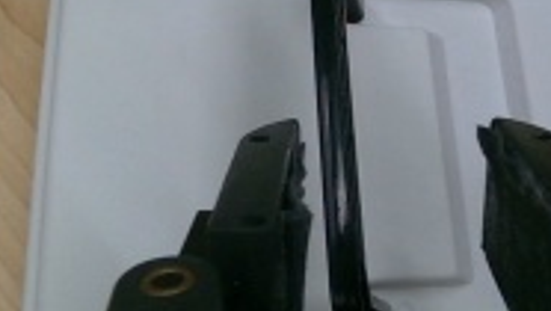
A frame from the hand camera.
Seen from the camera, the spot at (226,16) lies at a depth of 19 cm.
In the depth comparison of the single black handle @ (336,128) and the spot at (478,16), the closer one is the single black handle @ (336,128).
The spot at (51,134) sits 17 cm from the camera.
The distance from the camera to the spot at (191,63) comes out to 18 cm.
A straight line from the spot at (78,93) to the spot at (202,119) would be 3 cm long.
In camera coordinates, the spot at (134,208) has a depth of 17 cm.
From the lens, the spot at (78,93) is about 18 cm away.
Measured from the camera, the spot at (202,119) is 18 cm away.
